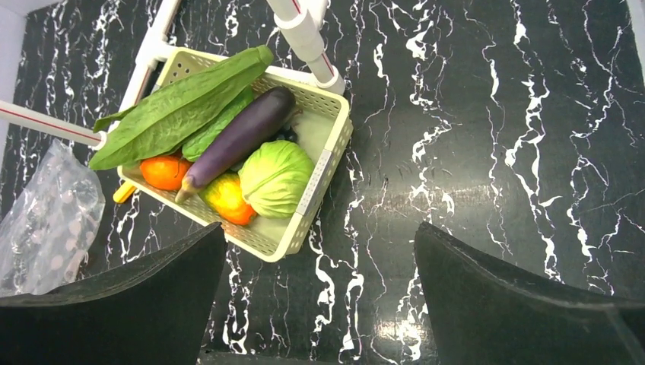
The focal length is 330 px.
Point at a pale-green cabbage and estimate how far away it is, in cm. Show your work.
Position in the image: (276, 170)
Endpoints: (257, 212), (289, 141)
Apparent size = √((289 − 257)² + (212 − 141)²) = 78 px
Physical size ≈ 9.6 cm
Depth = focal length × physical size ÷ apparent size = 330 × 9.6 ÷ 78 = 40.6 cm
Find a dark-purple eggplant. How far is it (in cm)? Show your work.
Position in the image: (254, 125)
Endpoints: (181, 186), (292, 94)
Apparent size = √((292 − 181)² + (186 − 94)²) = 144 px
Physical size ≈ 18.5 cm
Depth = focal length × physical size ÷ apparent size = 330 × 18.5 ÷ 144 = 42.4 cm
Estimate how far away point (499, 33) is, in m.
0.421
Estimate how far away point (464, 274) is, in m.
0.096
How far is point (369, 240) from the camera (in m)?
0.427
